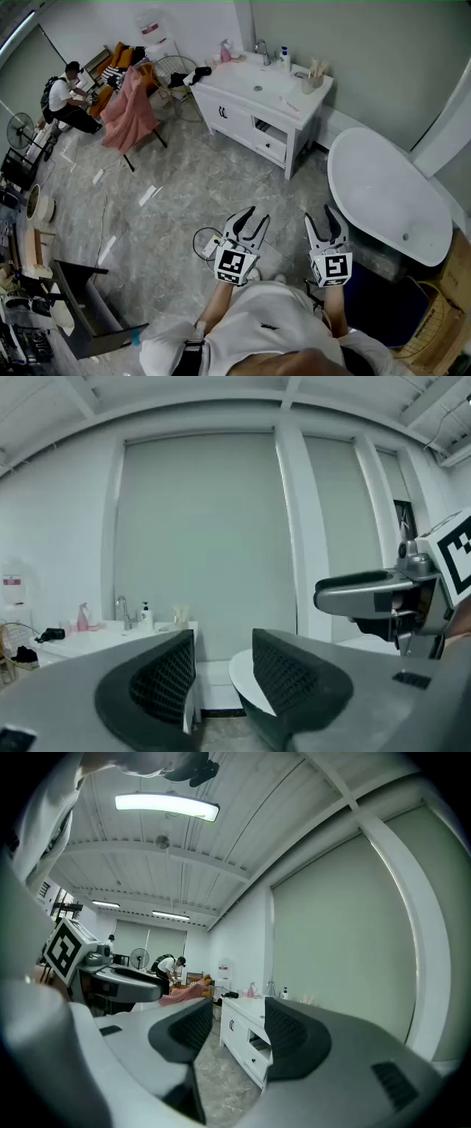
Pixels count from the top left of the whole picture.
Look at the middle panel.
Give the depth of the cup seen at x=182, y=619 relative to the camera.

Approx. 1.09 metres

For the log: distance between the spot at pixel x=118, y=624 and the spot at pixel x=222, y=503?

Approx. 1.30 metres

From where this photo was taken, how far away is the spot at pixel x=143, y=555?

Approx. 1.29 metres

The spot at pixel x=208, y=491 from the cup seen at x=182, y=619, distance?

Approx. 1.06 metres

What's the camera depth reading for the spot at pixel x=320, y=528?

Approx. 1.24 metres

